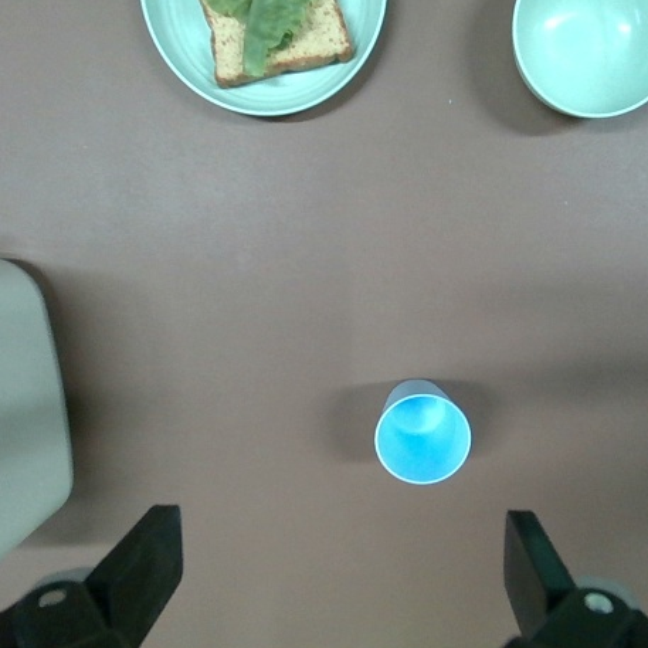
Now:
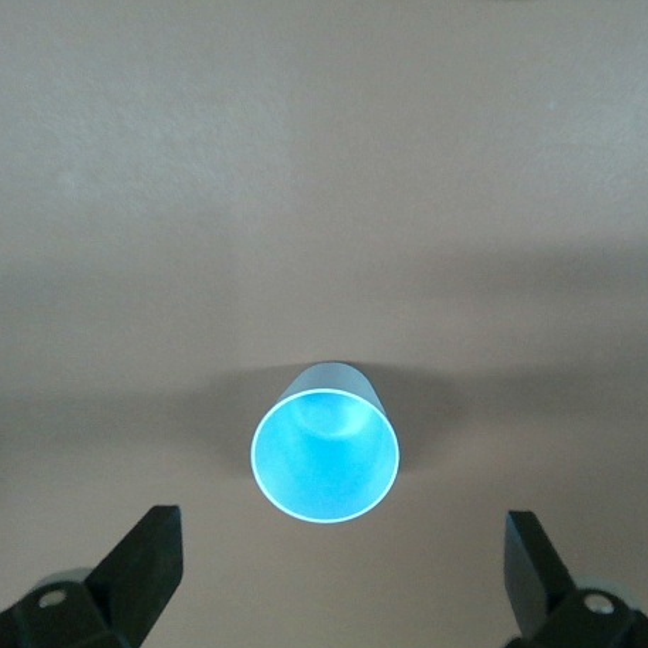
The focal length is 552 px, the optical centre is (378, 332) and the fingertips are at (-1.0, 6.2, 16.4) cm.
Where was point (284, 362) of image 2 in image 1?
[383, 379]
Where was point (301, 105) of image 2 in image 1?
[398, 207]
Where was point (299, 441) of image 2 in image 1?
[397, 436]
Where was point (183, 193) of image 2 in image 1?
[318, 264]
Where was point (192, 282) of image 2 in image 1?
[321, 325]
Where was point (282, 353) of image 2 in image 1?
[382, 373]
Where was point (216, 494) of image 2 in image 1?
[333, 477]
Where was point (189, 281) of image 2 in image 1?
[319, 324]
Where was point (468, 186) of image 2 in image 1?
[509, 254]
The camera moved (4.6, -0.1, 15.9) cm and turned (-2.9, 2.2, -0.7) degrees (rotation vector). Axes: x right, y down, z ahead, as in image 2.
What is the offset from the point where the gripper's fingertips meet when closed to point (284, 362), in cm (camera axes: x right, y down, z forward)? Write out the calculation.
Match in image 1: (383, 379)
Lens distortion: small
Without the rotation = (383, 379) rotated by (2.9, -2.2, 0.7) degrees = (361, 351)
Shift in x = 361 − 284 = 77 px
Pixels from centre = 361 − 378 = -17 px
Depth = (focal length × move right − pixels from centre × move ahead) ÷ shift = (552 × 4.6 − (-17) × 15.9) ÷ 77 = (2539.2 − (-270.3)) ÷ 77 = 2809.5 ÷ 77 = 36.5 cm
Right of the camera = (x − centre x) × depth ÷ focal length = (284 − 378) × 36.5 ÷ 552 = -6.2 cm
Down from the camera = (y − centre y) × depth ÷ focal length = (362 − 332) × 36.5 ÷ 552 = 2.0 cm
From the fingertips = (right, down, depth) − fingertips = (-6.2, 2.0, 36.5) − (-1.0, 6.2, 16.4) = (-5.2, -4.2, 20.1) cm
Between the fingers? no
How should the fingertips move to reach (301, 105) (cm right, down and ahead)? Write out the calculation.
Match in image 1: (398, 207)
Lens distortion: small
Without the rotation = (398, 207) rotated by (2.9, -2.2, 0.7) degrees = (379, 177)
Shift in x = 379 − 301 = 78 px
Pixels from centre = 379 − 378 = 1 px
Depth = (focal length × move right − pixels from centre × move ahead) ÷ shift = (552 × 4.6 − 1 × 15.9) ÷ 78 = (2539.2 − 15.9) ÷ 78 = 2523.3 ÷ 78 = 32.4 cm
Right of the camera ≈ -4.6 cm
Down from the camera ≈ -13.4 cm
From the fingertips = (right, down, depth) − fingertips = (-4.6, -13.4, 32.4) − (-1.0, 6.2, 16.4) = (-3.6, -19.6, 16.0) cm
Between the fingers? no
